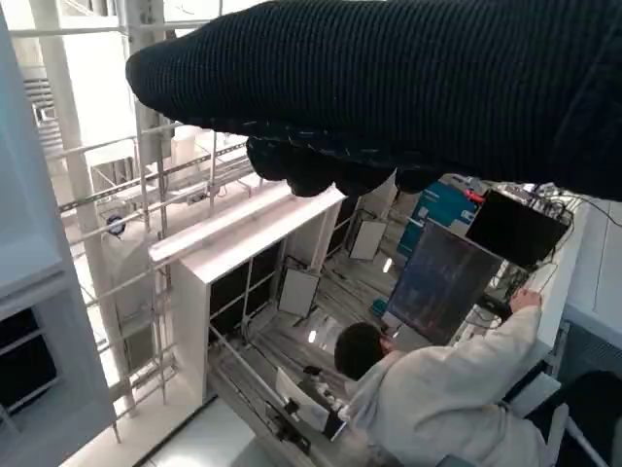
Find the depth of the spot at pixel (574, 87).
A. 36 millimetres B. 52 millimetres C. 75 millimetres

B.

Find the depth of the spot at pixel (461, 20).
A. 94 millimetres B. 58 millimetres C. 154 millimetres D. 35 millimetres

B.

Find the depth of the spot at pixel (237, 43).
A. 453 millimetres B. 74 millimetres C. 136 millimetres D. 248 millimetres

B.

Find the depth of the spot at pixel (298, 64).
A. 69 millimetres B. 37 millimetres

A.

